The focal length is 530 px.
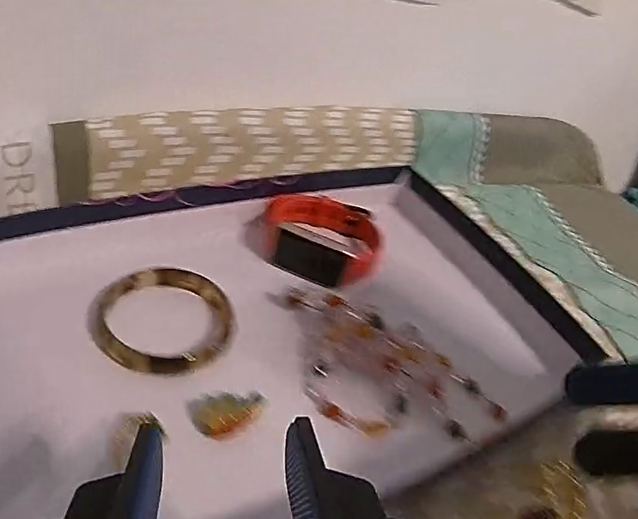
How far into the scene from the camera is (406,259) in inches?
12.59

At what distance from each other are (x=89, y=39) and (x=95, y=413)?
22.4 centimetres

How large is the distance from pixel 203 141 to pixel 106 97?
2.78 inches

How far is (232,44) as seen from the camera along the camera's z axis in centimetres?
33.5

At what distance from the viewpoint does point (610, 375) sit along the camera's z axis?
6.58 inches

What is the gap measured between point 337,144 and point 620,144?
0.600 meters

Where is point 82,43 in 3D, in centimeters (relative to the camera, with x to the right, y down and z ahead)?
(-13.7, -13.5, 27.8)

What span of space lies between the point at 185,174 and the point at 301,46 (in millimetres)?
129

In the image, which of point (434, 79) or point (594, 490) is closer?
point (594, 490)

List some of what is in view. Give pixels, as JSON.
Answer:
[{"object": "amber-red bead strand", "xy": [390, 376]}, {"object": "tortoiseshell brown-cream bangle", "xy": [165, 331]}, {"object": "orange watch band", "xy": [321, 235]}]

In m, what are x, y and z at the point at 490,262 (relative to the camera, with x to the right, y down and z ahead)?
(0.106, 0.000, 0.311)

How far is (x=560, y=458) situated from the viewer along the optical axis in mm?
226

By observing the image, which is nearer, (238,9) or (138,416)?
(138,416)

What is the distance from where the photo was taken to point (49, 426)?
172 mm

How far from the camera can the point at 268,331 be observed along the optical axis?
242 mm

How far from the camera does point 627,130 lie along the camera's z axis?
0.734m

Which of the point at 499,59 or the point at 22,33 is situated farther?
the point at 499,59

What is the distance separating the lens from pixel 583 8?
51.0 centimetres
